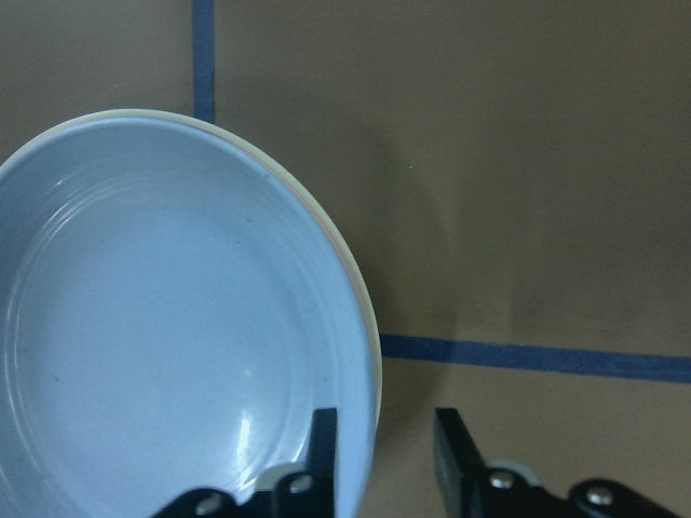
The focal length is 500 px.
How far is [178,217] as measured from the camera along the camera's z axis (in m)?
0.200

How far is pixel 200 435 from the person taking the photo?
207mm

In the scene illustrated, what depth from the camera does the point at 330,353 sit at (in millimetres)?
184

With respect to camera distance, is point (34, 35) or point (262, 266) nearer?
point (262, 266)

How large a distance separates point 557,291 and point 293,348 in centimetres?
10.5

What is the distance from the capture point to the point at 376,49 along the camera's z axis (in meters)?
0.197

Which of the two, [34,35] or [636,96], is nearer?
[636,96]

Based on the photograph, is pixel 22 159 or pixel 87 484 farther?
pixel 87 484

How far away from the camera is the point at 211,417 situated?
20.5cm

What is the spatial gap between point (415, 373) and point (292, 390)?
0.052 m

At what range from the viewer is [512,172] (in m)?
0.191

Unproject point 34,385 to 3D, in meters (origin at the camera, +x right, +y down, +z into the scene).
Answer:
(-0.141, 0.058, 0.221)

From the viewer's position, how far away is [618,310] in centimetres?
18.9

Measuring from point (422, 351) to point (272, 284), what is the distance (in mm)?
68

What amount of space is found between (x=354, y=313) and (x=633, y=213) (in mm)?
109

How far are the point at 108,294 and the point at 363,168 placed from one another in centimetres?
12.1

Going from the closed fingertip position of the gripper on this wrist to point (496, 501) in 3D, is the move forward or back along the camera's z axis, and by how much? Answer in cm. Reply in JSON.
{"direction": "back", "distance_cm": 5.5}

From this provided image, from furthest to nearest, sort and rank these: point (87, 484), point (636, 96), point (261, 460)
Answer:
point (87, 484) > point (261, 460) > point (636, 96)

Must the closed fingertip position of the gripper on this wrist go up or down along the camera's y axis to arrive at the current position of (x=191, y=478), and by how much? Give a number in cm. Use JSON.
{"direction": "down", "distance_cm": 3.4}

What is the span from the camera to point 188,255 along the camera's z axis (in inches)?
7.99

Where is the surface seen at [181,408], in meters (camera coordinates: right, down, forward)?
(-0.071, 0.064, 0.209)

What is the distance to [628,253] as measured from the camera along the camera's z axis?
186mm

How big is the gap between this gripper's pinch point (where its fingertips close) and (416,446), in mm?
61

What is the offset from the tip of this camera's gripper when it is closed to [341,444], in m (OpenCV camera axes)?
(-0.014, 0.005, 0.013)

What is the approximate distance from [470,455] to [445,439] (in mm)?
13

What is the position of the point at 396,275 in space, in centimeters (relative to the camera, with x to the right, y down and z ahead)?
(1.9, 0.8, 20.6)

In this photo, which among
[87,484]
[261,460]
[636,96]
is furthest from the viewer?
[87,484]
